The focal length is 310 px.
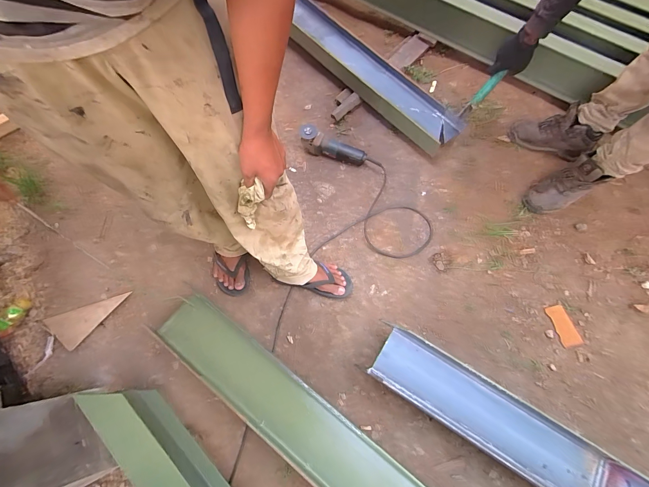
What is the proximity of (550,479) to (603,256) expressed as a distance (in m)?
0.77

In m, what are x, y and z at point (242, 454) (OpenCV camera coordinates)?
(-0.228, 0.587, 0.853)

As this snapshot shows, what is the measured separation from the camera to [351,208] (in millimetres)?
1113

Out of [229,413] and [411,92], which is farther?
[411,92]

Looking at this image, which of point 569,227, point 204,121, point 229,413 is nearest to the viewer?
point 204,121

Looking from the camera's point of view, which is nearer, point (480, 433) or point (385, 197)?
point (480, 433)

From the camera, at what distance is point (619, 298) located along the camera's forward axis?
3.415 ft

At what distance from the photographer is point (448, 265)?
41.14 inches

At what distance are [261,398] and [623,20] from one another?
1.88 metres

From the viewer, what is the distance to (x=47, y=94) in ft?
1.28

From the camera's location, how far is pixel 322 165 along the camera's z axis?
1191 mm

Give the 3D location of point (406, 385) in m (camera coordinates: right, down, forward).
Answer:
(0.214, 0.369, 0.798)

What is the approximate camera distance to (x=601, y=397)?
92.4cm

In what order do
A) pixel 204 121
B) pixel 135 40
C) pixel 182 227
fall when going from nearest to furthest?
pixel 135 40, pixel 204 121, pixel 182 227

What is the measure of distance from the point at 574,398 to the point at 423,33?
153.3cm

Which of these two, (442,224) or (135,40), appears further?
(442,224)

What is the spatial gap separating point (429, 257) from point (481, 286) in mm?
189

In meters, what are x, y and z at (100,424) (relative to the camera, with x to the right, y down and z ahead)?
(-0.464, 0.376, 0.636)

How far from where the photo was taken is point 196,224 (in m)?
0.74

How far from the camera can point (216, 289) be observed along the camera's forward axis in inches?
40.05

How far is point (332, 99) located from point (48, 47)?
111.0cm

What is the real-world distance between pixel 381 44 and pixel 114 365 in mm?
1667

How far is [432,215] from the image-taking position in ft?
3.62
